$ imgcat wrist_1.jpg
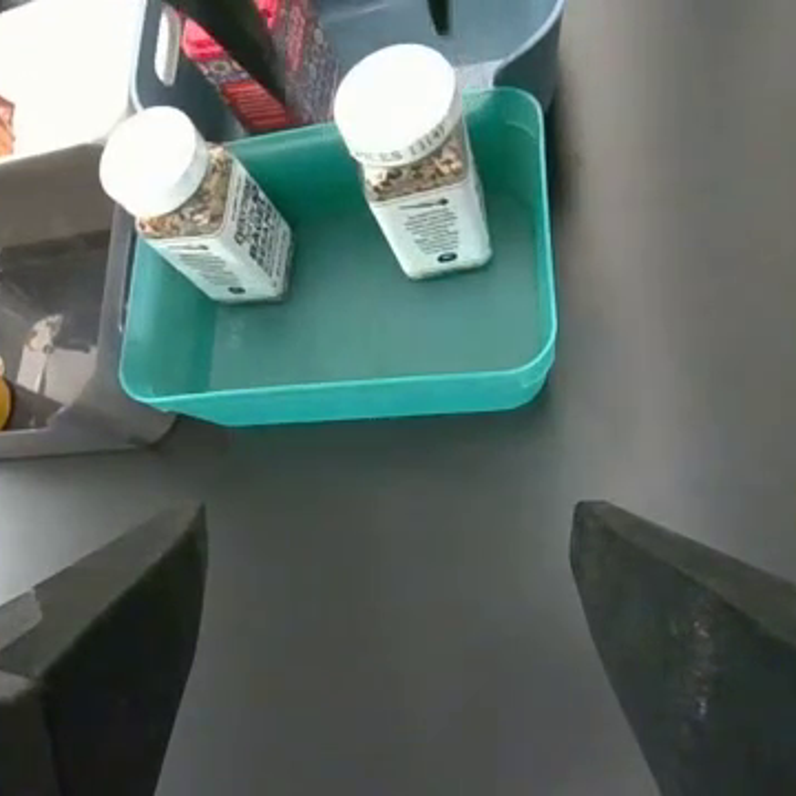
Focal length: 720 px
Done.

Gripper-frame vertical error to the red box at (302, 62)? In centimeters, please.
9.5 up
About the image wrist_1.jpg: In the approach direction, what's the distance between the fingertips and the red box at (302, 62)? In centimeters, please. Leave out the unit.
30.9
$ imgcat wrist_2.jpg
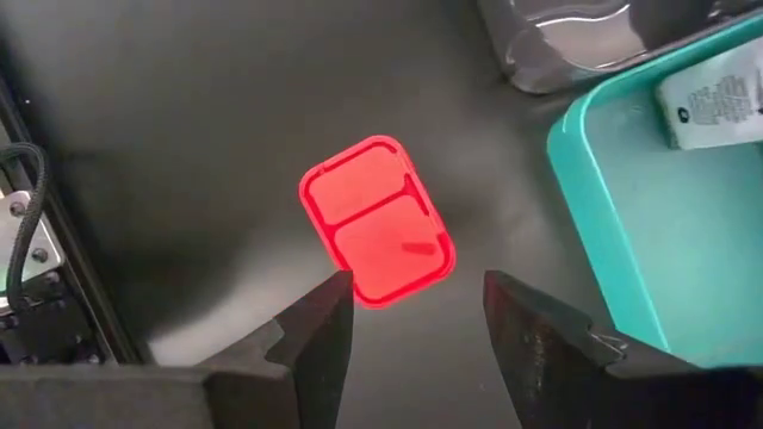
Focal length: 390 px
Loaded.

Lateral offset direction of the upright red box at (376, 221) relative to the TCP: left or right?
left
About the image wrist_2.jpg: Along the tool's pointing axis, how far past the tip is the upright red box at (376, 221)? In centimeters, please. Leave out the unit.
5.2
